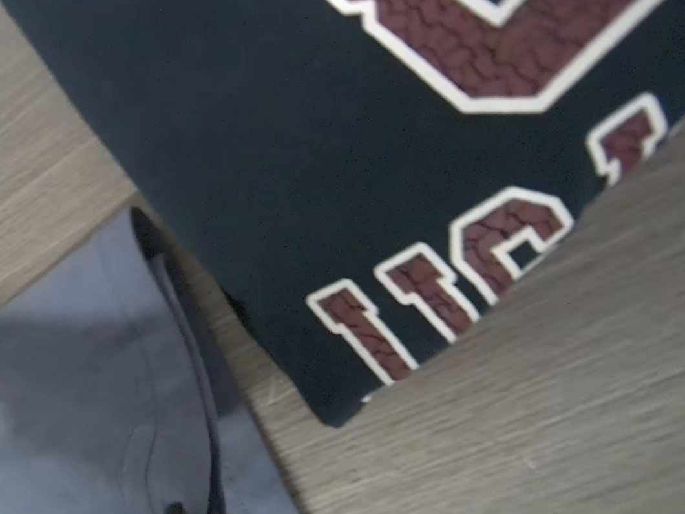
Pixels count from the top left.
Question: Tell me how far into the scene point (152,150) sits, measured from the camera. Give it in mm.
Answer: Around 141 millimeters.

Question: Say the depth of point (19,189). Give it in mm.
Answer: It's 175 millimeters away.

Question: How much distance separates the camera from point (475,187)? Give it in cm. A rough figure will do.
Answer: That's 13 centimeters.

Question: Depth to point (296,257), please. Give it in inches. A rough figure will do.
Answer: Approximately 5 inches.

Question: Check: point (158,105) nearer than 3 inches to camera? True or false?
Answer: false

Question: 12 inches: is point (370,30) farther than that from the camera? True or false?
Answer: false

